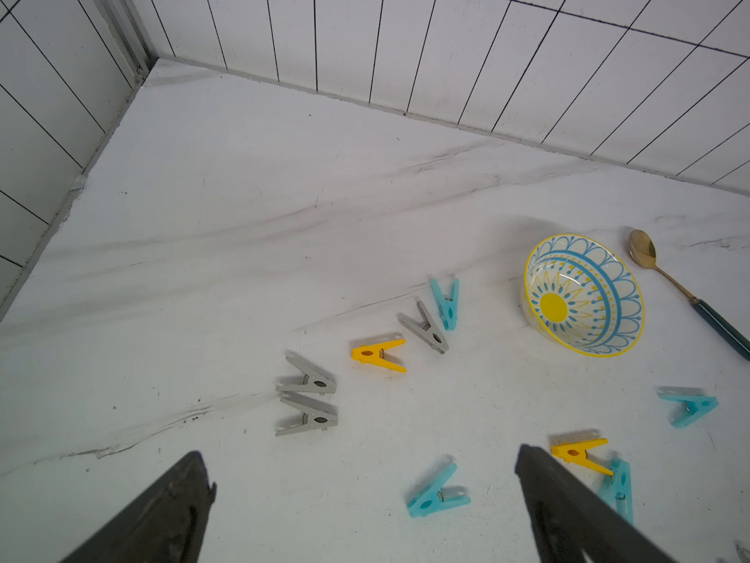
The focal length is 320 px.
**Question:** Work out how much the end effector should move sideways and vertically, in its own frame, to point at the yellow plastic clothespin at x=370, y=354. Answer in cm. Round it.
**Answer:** right: 2cm, down: 12cm

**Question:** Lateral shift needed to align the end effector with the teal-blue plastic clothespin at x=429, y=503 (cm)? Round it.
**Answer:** right: 7cm

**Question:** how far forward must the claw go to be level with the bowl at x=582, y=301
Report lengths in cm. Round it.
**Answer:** 24cm

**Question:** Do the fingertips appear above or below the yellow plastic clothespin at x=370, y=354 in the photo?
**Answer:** below

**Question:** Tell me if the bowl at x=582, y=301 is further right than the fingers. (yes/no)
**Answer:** yes

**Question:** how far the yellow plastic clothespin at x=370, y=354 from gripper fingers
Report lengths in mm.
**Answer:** 222mm

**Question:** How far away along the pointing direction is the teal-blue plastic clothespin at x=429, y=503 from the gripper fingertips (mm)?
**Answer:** 102mm

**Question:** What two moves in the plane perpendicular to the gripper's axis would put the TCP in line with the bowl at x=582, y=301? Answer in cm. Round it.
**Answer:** right: 25cm, down: 9cm

